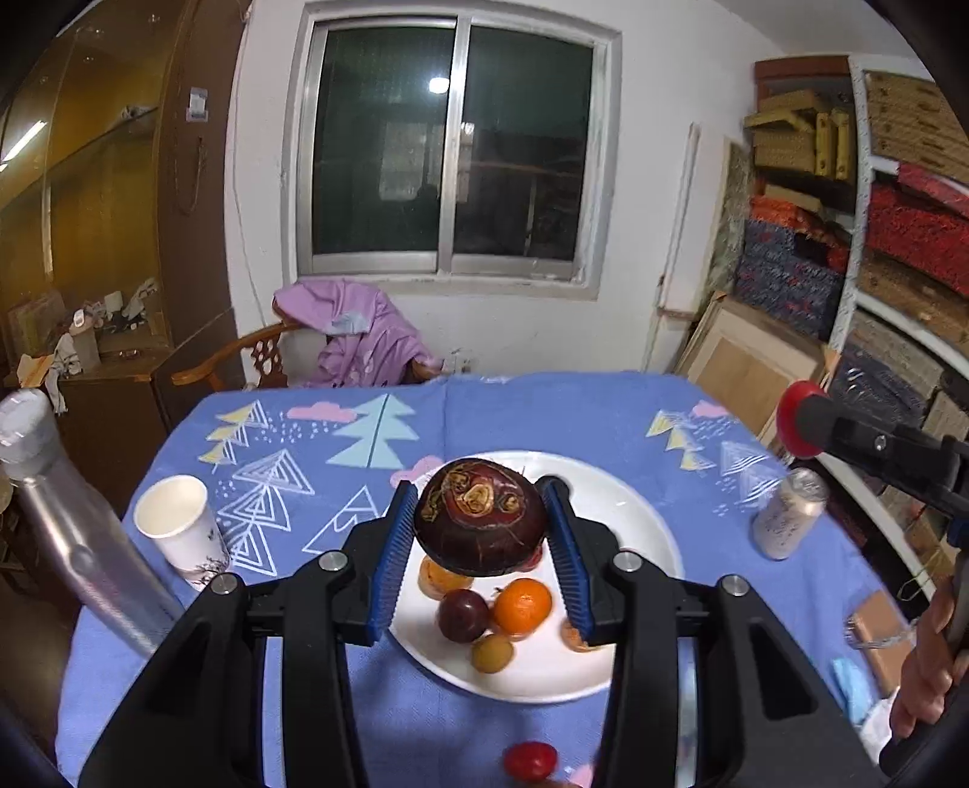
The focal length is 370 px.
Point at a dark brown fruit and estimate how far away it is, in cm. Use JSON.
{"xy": [479, 520], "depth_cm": 9.8}
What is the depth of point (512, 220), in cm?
130.9
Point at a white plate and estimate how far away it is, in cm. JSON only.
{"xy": [543, 671], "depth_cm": 21.0}
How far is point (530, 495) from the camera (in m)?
0.105
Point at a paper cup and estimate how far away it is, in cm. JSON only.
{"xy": [173, 513], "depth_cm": 21.2}
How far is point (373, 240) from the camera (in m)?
1.286
